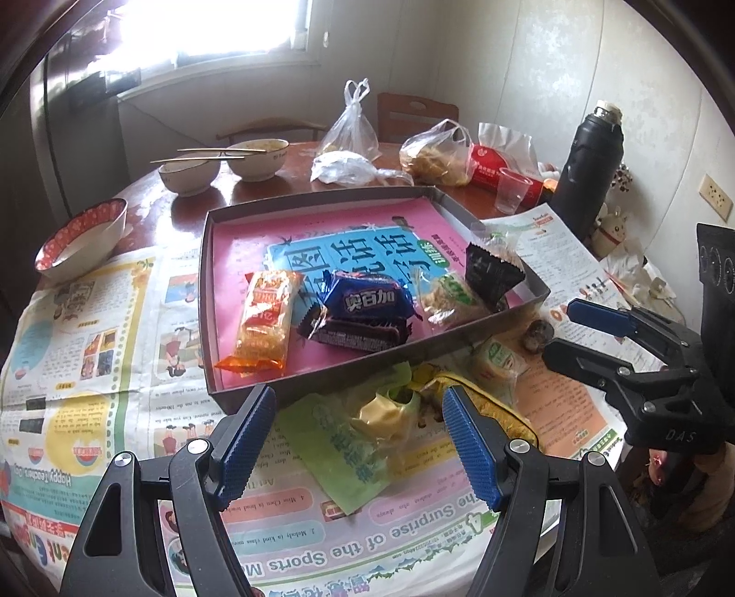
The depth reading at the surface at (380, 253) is 289 mm.
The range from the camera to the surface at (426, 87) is 1115 mm.
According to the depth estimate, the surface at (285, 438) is 165 mm from the camera.
